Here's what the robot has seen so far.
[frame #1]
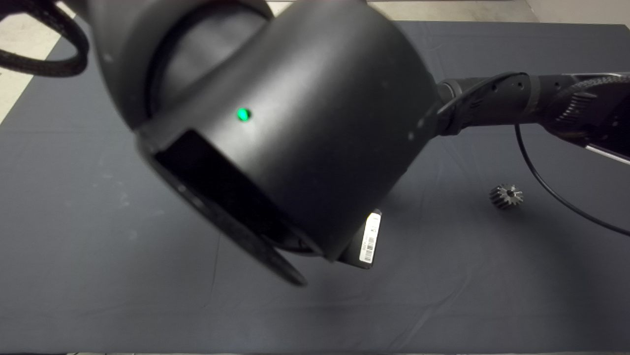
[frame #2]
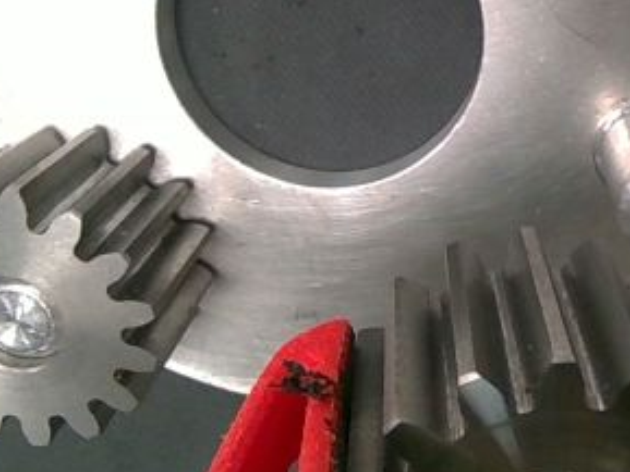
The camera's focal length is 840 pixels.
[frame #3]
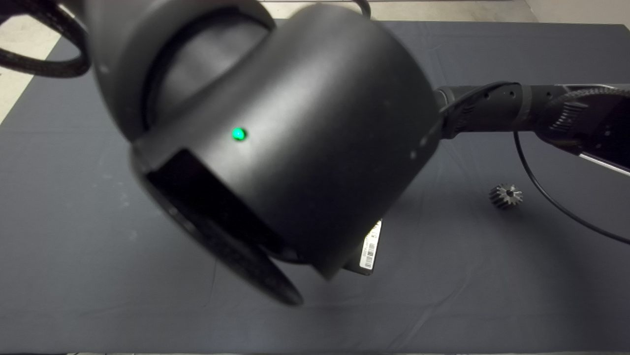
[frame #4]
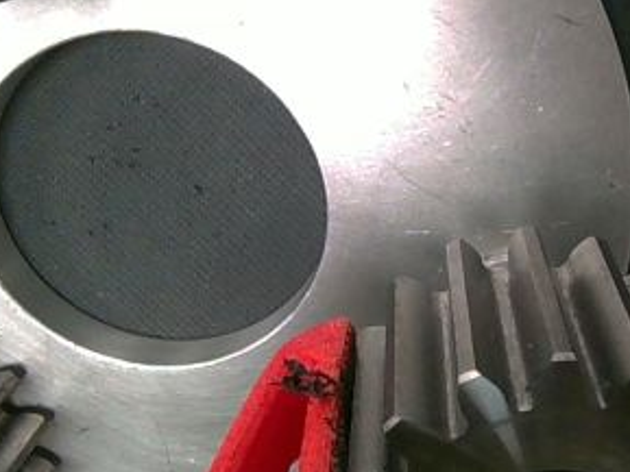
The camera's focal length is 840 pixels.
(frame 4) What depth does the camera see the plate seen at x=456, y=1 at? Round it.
around 4 in
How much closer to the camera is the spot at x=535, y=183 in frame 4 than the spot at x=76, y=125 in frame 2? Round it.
1 in
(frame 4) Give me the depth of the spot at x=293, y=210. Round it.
around 5 in
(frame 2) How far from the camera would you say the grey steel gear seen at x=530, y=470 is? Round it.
around 3 in
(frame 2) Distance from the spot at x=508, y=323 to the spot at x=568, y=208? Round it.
around 2 in
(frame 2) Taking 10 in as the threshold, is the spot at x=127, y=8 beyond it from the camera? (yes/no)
no
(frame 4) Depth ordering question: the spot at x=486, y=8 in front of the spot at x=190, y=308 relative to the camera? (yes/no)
yes
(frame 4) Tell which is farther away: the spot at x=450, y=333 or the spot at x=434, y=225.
the spot at x=434, y=225
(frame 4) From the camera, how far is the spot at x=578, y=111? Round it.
around 4 in
